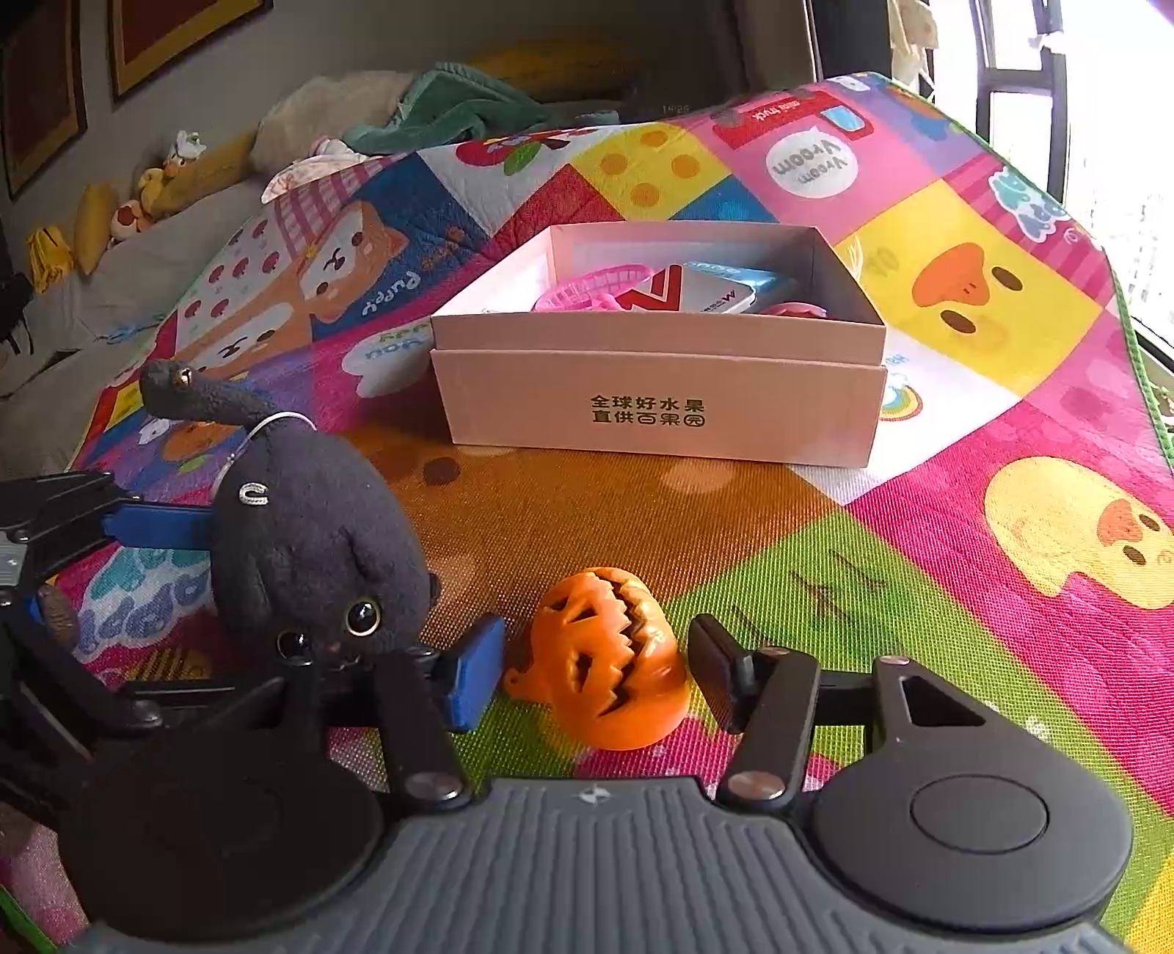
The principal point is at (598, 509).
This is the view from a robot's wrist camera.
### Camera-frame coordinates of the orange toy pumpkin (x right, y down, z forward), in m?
(0.003, 0.041, 0.134)

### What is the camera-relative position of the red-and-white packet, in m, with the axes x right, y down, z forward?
(0.052, -0.113, 0.284)

